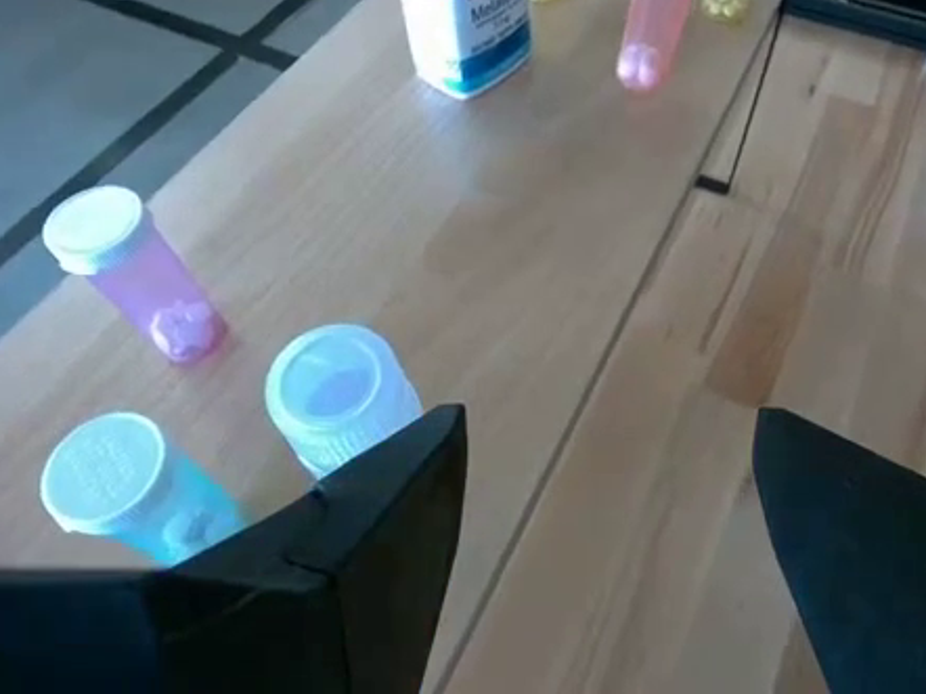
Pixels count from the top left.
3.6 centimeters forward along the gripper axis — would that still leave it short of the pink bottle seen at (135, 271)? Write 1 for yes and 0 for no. 1
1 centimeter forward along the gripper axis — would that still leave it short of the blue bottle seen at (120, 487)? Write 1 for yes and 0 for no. 1
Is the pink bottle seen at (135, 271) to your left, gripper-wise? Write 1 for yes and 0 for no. 1
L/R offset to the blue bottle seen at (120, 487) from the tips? 10.5 centimeters left, approximately.
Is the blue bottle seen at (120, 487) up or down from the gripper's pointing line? Move the gripper down.
